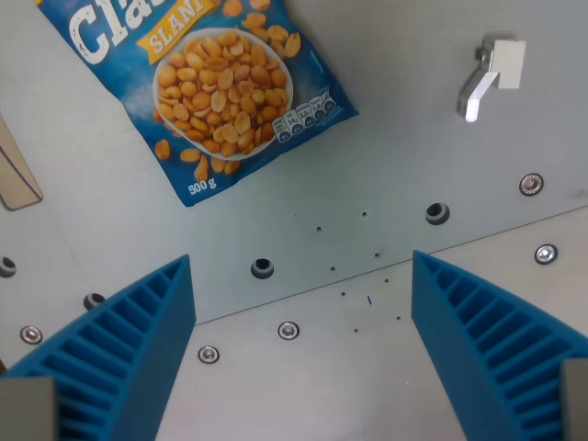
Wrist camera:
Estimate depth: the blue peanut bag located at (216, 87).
35.1 cm from the camera.

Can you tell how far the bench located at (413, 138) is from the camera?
Depth: 39.1 cm.

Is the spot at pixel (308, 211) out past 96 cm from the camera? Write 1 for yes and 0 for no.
0

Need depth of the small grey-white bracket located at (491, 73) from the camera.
35.8 cm from the camera.

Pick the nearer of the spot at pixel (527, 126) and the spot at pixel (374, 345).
Looks like the spot at pixel (527, 126).

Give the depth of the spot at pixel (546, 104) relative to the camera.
The depth is 38.4 cm.

